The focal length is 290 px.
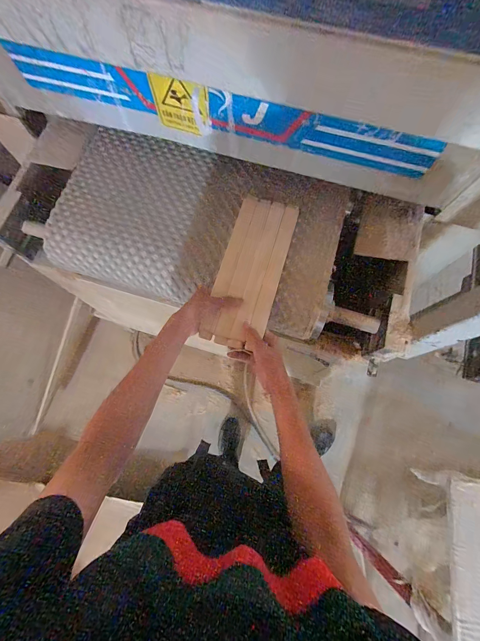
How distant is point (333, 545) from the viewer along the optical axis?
44.16 inches

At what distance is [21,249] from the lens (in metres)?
0.763

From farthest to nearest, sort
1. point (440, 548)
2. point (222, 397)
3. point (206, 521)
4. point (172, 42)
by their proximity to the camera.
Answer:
point (222, 397), point (440, 548), point (206, 521), point (172, 42)

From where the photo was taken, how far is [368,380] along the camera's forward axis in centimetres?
135.3

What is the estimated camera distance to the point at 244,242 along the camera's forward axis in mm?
602

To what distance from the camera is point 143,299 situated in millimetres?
1409

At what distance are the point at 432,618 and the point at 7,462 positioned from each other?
5.130ft

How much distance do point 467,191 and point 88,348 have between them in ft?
5.411

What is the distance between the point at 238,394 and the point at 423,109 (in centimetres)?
132.7

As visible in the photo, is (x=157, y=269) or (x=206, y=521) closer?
(x=157, y=269)

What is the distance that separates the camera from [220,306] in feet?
1.839

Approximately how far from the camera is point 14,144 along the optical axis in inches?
28.53

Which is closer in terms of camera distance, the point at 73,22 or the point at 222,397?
the point at 73,22

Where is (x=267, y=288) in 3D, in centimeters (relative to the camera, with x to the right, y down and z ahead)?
(5.4, -6.4, 58.1)

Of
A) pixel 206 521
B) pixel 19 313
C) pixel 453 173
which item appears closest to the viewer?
pixel 453 173

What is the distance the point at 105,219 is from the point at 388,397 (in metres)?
1.335

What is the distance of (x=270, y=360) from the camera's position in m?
1.432

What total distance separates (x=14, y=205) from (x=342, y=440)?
1.481 meters

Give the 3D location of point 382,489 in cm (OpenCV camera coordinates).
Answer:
(64.0, 75.9, 131.7)

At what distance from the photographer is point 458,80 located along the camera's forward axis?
0.621ft

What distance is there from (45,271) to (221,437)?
1000mm

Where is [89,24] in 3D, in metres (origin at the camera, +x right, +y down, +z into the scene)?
(-0.106, -0.208, 0.205)

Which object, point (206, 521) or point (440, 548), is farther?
point (440, 548)
